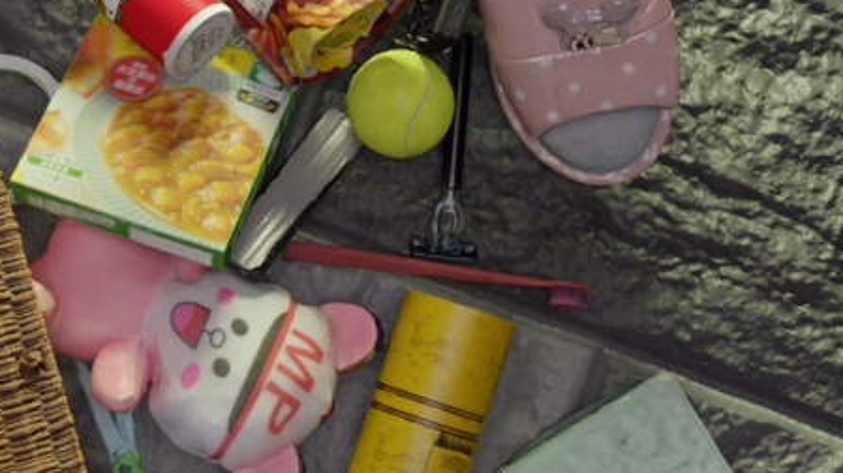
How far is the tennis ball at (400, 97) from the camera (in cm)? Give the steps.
Edge pixels: (400, 48), (400, 159)
Physical size parallel to the image plane ≈ 6.7 cm
Size in the image = 159 − 48 = 111 px
Focal length ≈ 1720 px
Distance from the camera = focal length × physical size / size in the image = 1720 × 6.7 / 111 = 103.8 cm
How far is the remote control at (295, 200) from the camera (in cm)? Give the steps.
Edge pixels: (349, 121), (236, 268)
Physical size parallel to the image plane ≈ 11.2 cm
Size in the image = √((349 − 236)² + (268 − 121)²) = 185 px
Distance from the camera = focal length × physical size / size in the image = 1720 × 11.2 / 185 = 104.1 cm
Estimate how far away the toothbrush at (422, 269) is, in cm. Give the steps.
Edge pixels: (283, 252), (589, 298)
Physical size parallel to the image plane ≈ 19.0 cm
Size in the image = √((589 − 283)² + (298 − 252)²) = 309 px
Distance from the camera = focal length × physical size / size in the image = 1720 × 19.0 / 309 = 105.8 cm
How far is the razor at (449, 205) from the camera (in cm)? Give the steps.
Edge pixels: (457, 38), (460, 264)
Physical size parallel to the image plane ≈ 13.9 cm
Size in the image = √((460 − 457)² + (264 − 38)²) = 226 px
Distance from the camera = focal length × physical size / size in the image = 1720 × 13.9 / 226 = 105.8 cm
